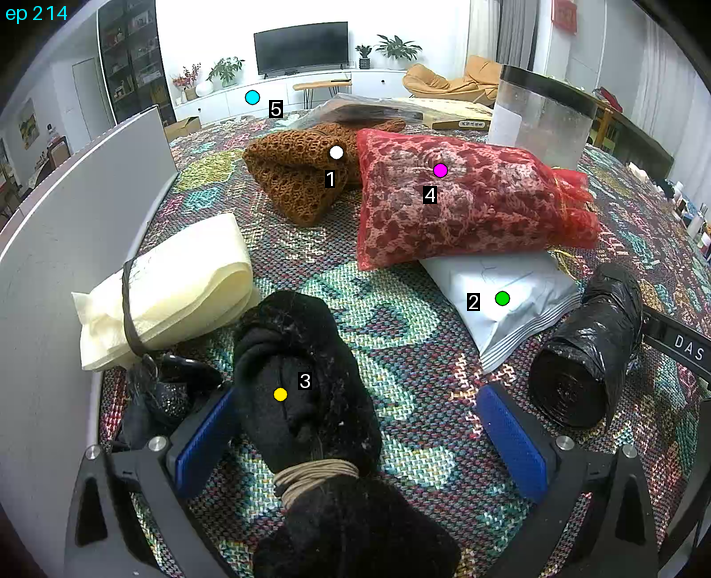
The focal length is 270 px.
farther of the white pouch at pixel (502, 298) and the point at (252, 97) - The point at (252, 97)
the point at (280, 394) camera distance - 7.8 cm
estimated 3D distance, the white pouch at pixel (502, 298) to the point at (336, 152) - 12.3 cm
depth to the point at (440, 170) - 10.5 cm
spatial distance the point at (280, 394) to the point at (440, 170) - 10.7 cm
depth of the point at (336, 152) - 14.6 cm
